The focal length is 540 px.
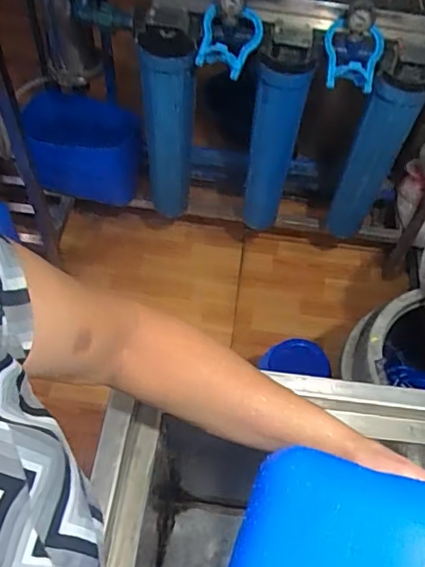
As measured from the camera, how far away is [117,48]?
83.83 inches

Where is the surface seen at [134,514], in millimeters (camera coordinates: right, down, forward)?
(-77, 226, 525)

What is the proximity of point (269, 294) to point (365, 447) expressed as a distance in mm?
1427

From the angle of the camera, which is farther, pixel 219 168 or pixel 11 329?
pixel 219 168

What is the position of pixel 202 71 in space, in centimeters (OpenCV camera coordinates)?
(-3.5, -80.0, 205.3)

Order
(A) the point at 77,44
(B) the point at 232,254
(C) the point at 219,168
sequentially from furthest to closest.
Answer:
(B) the point at 232,254 → (C) the point at 219,168 → (A) the point at 77,44

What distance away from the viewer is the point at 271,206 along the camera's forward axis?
4.959 ft

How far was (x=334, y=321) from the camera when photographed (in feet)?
5.86

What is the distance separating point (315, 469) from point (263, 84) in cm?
96.5

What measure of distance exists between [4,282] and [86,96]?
1.43 m

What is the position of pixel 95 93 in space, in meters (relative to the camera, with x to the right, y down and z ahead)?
(-0.352, -0.576, 1.660)

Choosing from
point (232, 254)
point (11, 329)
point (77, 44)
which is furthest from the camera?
point (232, 254)

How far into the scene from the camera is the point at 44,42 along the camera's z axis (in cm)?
140.2

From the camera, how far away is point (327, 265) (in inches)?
77.95

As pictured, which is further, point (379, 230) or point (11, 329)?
point (379, 230)

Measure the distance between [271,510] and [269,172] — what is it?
113.7 centimetres

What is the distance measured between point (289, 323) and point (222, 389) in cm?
139.8

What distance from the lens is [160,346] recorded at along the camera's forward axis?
444 mm

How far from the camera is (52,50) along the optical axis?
136.3 centimetres

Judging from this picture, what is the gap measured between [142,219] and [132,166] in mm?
457

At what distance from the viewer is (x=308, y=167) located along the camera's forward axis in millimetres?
1901

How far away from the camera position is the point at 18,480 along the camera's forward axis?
275 mm

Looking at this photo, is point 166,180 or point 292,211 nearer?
point 166,180
